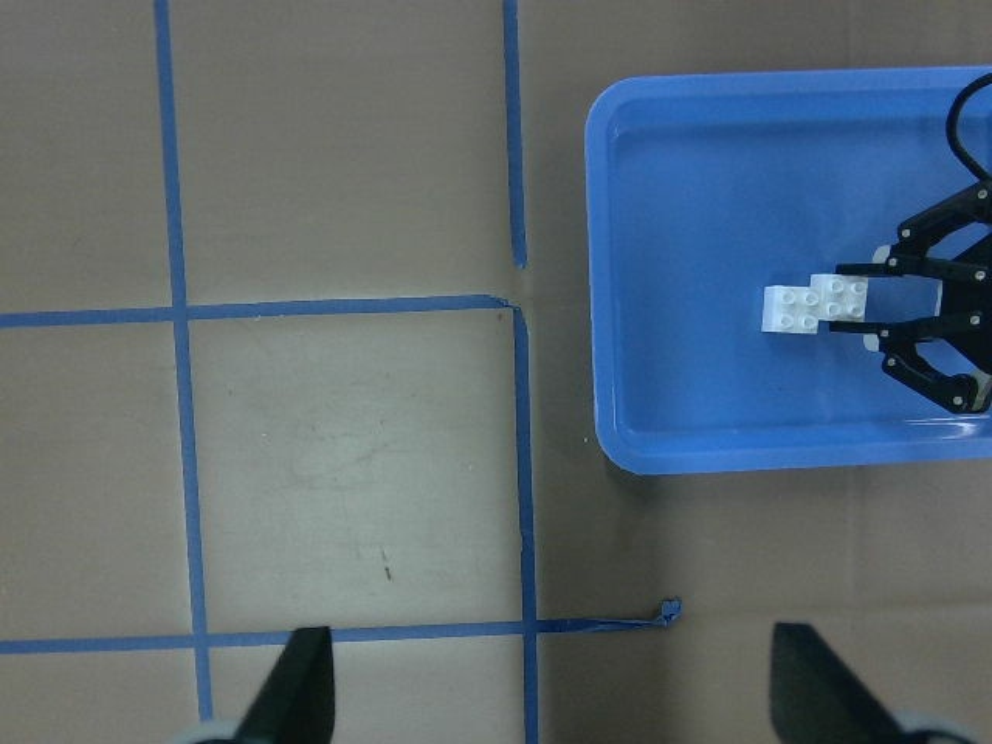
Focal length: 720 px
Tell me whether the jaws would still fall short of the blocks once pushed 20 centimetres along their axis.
Yes.
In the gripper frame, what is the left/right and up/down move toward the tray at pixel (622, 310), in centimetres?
7.5 centimetres to the right and 6.5 centimetres up.
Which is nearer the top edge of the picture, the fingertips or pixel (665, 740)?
The fingertips.
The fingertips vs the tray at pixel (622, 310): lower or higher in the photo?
Lower.
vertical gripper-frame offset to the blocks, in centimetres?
7.0 centimetres up.
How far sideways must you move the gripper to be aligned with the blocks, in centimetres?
20.4 centimetres to the right.
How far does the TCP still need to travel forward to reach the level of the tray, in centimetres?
Roughly 36.2 centimetres.
